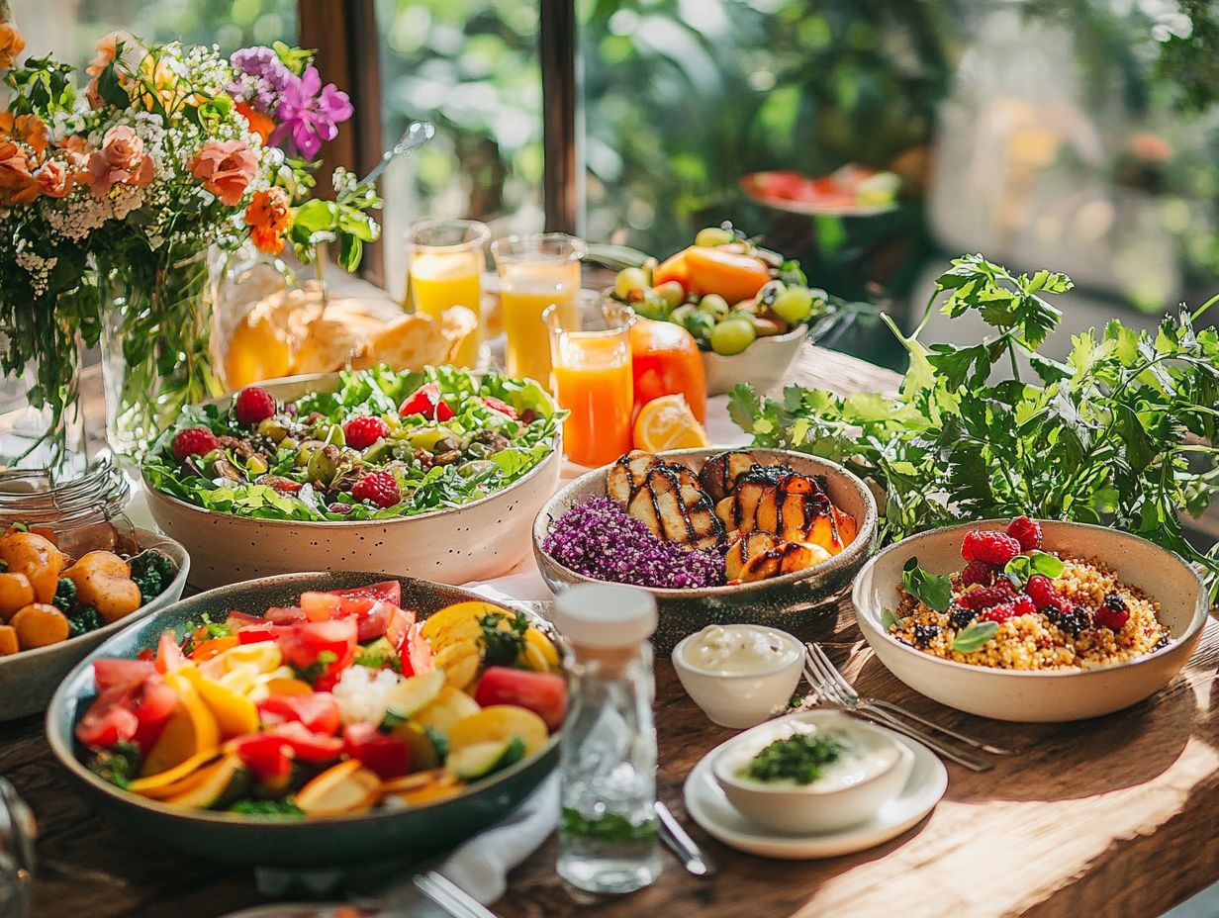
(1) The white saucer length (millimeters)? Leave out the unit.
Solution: 141
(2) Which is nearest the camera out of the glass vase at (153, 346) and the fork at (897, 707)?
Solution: fork
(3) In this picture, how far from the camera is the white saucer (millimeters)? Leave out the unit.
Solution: 1112
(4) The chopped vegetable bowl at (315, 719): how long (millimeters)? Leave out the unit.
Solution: 291
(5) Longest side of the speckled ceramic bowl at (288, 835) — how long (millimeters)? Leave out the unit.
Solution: 261
